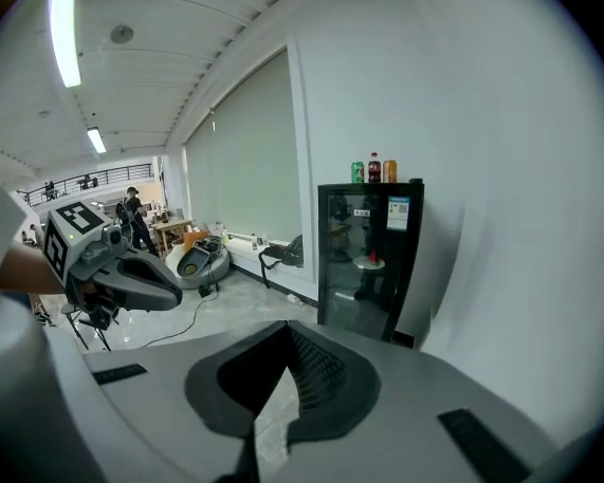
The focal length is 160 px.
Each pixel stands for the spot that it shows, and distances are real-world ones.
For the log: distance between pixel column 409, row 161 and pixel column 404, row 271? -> 61 cm
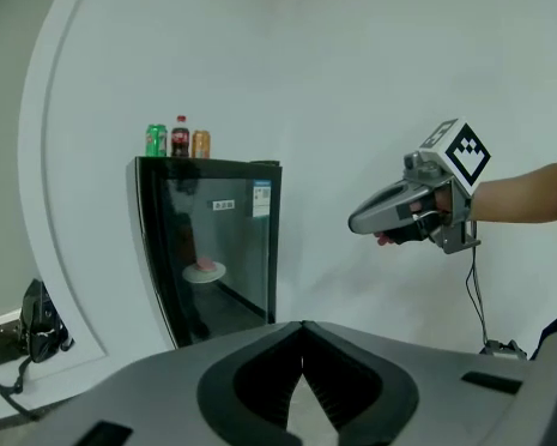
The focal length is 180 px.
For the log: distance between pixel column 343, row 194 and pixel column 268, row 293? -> 49 cm
